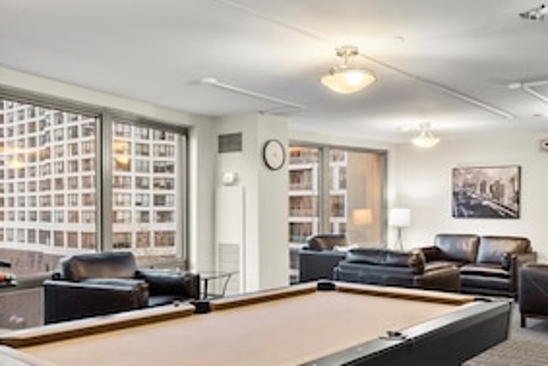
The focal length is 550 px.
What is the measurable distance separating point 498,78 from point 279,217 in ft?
10.7

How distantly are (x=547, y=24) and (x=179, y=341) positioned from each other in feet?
10.3

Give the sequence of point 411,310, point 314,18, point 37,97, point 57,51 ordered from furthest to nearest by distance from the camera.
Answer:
1. point 37,97
2. point 57,51
3. point 314,18
4. point 411,310

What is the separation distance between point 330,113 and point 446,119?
172 cm

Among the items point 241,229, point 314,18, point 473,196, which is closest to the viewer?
point 314,18

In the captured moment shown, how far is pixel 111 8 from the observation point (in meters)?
3.52

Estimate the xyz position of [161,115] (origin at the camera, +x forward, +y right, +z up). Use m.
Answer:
(6.76, -1.33, 0.79)

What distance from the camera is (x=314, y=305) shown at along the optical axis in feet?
10.3

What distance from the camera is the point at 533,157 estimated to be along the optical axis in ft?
28.9

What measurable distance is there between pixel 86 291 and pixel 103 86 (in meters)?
2.18

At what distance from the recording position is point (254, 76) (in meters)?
5.24

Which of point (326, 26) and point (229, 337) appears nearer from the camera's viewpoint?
point (229, 337)

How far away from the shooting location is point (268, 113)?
23.3 feet

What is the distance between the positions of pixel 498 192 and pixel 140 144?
5.89 m

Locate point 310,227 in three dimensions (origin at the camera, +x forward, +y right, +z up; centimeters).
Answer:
(922, 63, -77)

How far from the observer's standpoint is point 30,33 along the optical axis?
4035 mm

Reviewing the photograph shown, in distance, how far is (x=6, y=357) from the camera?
6.04ft

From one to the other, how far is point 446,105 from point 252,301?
14.4 ft

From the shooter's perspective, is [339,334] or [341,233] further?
[341,233]

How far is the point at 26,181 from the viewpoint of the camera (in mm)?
5428

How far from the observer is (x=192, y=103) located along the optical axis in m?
6.53

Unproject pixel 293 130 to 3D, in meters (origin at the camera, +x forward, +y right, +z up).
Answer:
(8.60, 0.32, 0.78)

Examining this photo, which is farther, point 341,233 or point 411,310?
point 341,233
